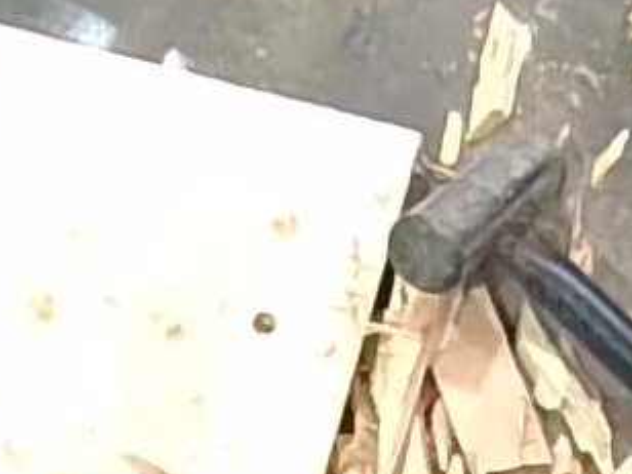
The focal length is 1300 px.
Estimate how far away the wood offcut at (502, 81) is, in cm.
54.6
